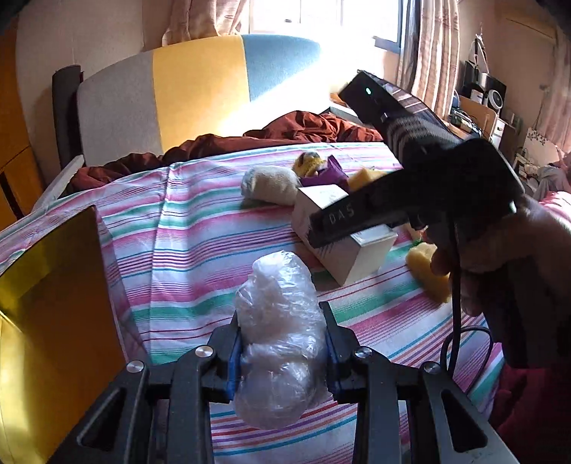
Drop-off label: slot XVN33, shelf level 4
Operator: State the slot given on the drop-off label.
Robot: The slot on the drop-off label is XVN33.
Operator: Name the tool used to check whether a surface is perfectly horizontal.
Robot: A spirit level
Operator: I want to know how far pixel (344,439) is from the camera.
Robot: Approx. 4.1 inches
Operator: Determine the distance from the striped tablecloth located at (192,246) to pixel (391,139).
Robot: Approx. 8.8 inches
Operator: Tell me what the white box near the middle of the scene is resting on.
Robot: The white box is resting on the striped cloth that covers the bed-like surface.
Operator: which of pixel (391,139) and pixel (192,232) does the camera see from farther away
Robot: Pixel (192,232)
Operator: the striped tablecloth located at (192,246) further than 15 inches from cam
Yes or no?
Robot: No
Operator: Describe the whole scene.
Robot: A black gripper reaches over a surface covered with a striped, multicolored cloth, with a crumpled translucent plastic item between its fingers. A white box and several soft-looking objects lie further back, near a rumpled reddish-brown cloth and a headboard with grey, yellow and blue panels. A yellow-lined bin stands at the left, and a hand holds another black device at the right.
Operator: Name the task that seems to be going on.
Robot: Picking up items to put in a bin
